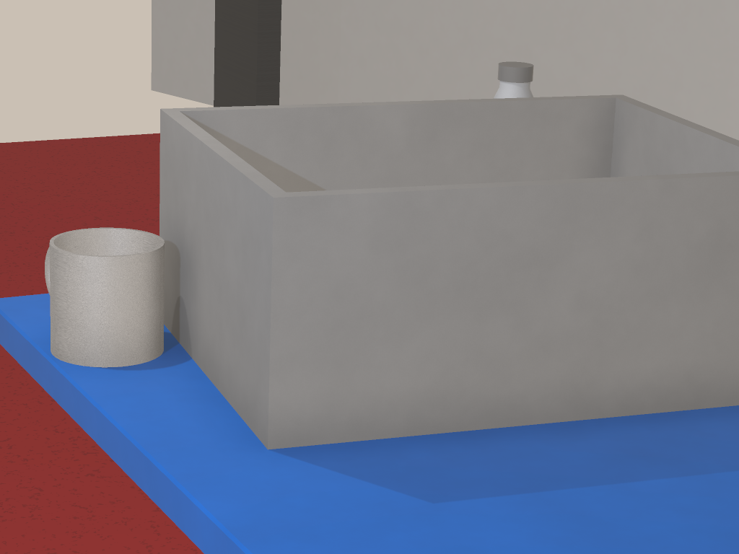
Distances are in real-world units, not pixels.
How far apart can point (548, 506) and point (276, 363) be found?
201mm

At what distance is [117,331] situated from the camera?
4.541 feet

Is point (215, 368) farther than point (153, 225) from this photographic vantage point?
No

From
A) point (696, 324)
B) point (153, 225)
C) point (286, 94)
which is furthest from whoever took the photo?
point (286, 94)

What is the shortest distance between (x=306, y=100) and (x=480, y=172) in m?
4.887

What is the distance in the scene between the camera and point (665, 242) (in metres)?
1.301

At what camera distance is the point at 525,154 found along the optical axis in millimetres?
1570

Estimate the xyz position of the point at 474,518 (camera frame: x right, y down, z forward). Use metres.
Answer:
(0.063, 0.146, 1.143)

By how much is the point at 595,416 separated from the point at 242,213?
0.286 metres

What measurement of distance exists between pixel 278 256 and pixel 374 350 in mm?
96

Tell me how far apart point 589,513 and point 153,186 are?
14.646 feet

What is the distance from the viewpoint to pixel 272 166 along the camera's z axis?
4.909 feet

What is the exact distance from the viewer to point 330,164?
1.513 metres

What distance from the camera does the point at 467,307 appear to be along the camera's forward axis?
4.142ft

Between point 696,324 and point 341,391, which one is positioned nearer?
point 341,391

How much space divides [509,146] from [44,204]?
3.854 metres

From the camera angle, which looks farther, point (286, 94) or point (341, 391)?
point (286, 94)

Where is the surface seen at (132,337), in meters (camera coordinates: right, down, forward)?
(-0.174, 0.045, 1.390)

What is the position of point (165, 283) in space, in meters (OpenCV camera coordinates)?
(-0.160, 0.005, 1.483)

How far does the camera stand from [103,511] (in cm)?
321.0

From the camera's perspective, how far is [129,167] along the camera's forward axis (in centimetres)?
576.3

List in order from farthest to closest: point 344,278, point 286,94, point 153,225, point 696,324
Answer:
point 286,94 > point 153,225 > point 696,324 > point 344,278

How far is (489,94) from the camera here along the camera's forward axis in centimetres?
579.3
